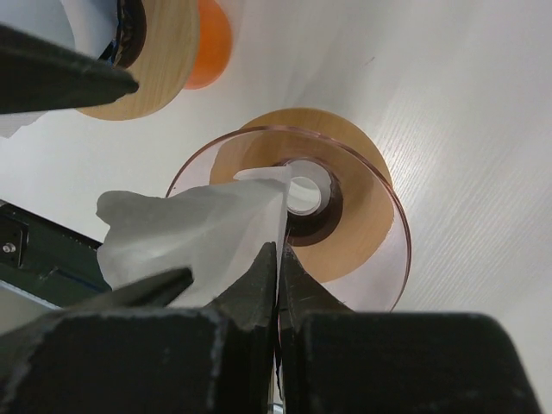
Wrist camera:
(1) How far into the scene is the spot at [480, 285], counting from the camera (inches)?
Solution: Around 14.3 in.
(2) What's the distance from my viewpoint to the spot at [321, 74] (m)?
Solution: 0.322 m, roughly.
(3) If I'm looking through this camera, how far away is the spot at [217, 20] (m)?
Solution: The depth is 0.299 m.
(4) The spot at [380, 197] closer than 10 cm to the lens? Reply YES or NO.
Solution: NO
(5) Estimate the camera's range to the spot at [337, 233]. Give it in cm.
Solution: Roughly 21.9 cm.
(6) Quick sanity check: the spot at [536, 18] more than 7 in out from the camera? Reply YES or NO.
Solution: YES
